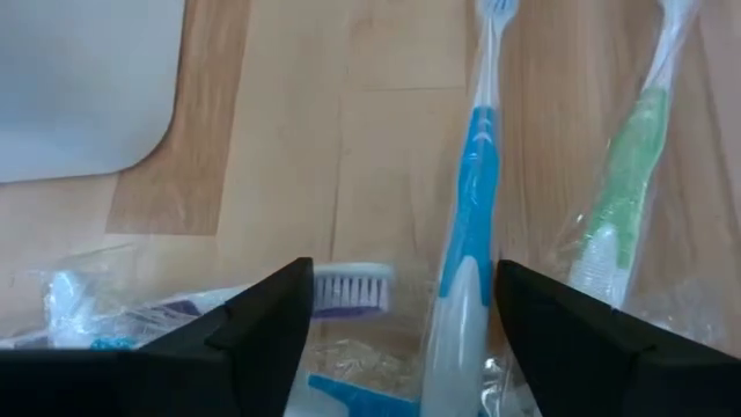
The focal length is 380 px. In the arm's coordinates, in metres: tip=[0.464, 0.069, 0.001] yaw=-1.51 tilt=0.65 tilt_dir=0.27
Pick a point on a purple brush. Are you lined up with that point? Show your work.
Purple brush: at (342, 287)
Going straight down, the gripper lands at: (409, 277)
Gap right in the picture ~ -0.021 m
Gap up in the picture ~ -0.003 m
Picture right, in the arm's axes = (cos(yaw), sin(yaw)) = (cos(-1.51), sin(-1.51)) = (0.061, -0.998)
Picture up, in the arm's axes = (-sin(yaw), cos(yaw)) = (0.998, 0.061)
Move = gap right * picture right + gap up * picture up = -0.021 * (0.061, -0.998) + (-0.003) * (0.998, 0.061) = (-0.004, 0.021) m
Goal = tip + move = (0.464, 0.069) + (-0.004, 0.021) = (0.460, 0.090) m
Distance to move = sqrt((-0.004)**2 + 0.021**2) = 0.021 m
Lined up (within 0.02 m)? 0.021 >= 0.02, so no
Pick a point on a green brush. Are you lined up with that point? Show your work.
Green brush: at (626, 184)
Going straight down, the gripper lands at: (409, 277)
Gap right in the picture ~ 0.069 m
Gap up in the picture ~ 0.028 m
Picture right, in the arm's axes = (cos(yaw), sin(yaw)) = (cos(-1.51), sin(-1.51)) = (0.061, -0.998)
Picture up, in the arm's axes = (-sin(yaw), cos(yaw)) = (0.998, 0.061)
Move = gap right * picture right + gap up * picture up = 0.069 * (0.061, -0.998) + 0.028 * (0.998, 0.061) = (0.032, -0.067) m
Goal = tip + move = (0.464, 0.069) + (0.032, -0.067) = (0.496, 0.002) m
Distance to move = sqrt(0.032**2 + (-0.067)**2) = 0.074 m
Lined up (within 0.02 m)? 0.074 >= 0.02, so no
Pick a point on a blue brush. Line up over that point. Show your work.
Blue brush: at (474, 220)
Going straight down, the gripper lands at: (409, 277)
Gap right in the picture ~ 0.020 m
Gap up in the picture ~ 0.016 m
Picture right, in the arm's axes = (cos(yaw), sin(yaw)) = (cos(-1.51), sin(-1.51)) = (0.061, -0.998)
Picture up, in the arm's axes = (-sin(yaw), cos(yaw)) = (0.998, 0.061)
Move = gap right * picture right + gap up * picture up = 0.020 * (0.061, -0.998) + 0.016 * (0.998, 0.061) = (0.017, -0.019) m
Goal = tip + move = (0.464, 0.069) + (0.017, -0.019) = (0.481, 0.050) m
Distance to move = sqrt(0.017**2 + (-0.019)**2) = 0.025 m
Lined up to begin with (within 0.02 m)? 0.025 >= 0.02, so no
